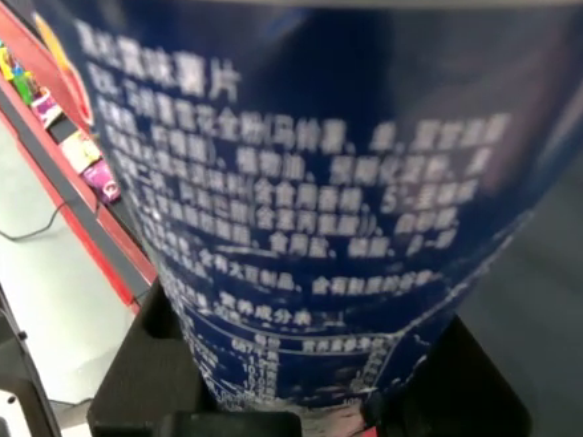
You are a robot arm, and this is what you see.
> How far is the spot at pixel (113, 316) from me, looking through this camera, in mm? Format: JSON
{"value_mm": 1218}
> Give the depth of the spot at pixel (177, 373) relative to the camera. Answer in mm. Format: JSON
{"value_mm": 78}
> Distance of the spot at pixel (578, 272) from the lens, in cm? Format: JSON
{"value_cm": 30.0}
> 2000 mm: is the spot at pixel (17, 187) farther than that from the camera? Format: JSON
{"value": false}
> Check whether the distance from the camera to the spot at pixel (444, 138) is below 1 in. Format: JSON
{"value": false}
